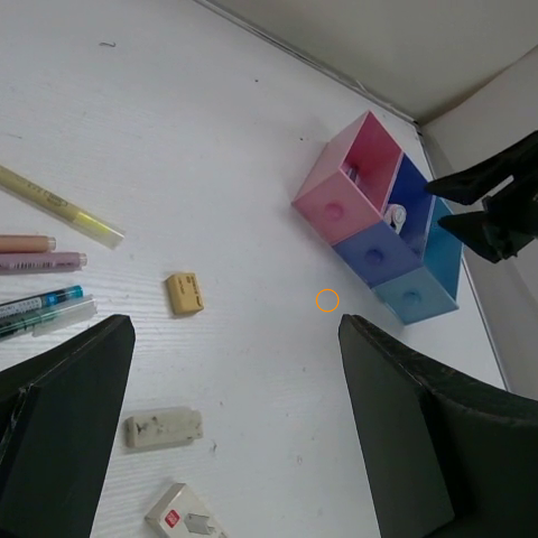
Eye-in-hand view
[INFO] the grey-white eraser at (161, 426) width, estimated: 29 mm.
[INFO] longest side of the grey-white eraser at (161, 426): 57 mm.
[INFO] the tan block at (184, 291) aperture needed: 26 mm.
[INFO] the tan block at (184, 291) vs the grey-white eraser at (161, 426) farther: The tan block.
